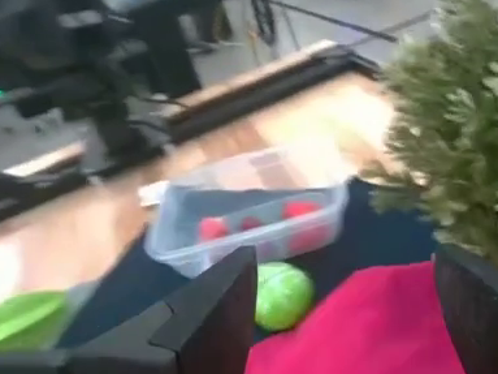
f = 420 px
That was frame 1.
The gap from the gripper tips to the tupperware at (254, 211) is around 33.6 cm.
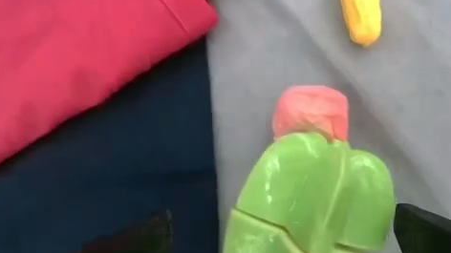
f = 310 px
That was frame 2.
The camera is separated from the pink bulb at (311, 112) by 12.1 cm.
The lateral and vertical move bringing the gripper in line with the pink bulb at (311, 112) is 1.2 cm to the right and 3.4 cm up.
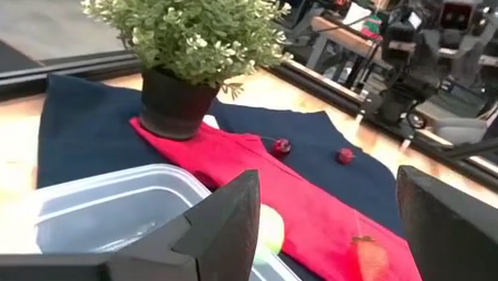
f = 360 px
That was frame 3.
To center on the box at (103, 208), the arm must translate left.
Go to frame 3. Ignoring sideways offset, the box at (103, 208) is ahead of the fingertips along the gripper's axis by 11.7 cm.
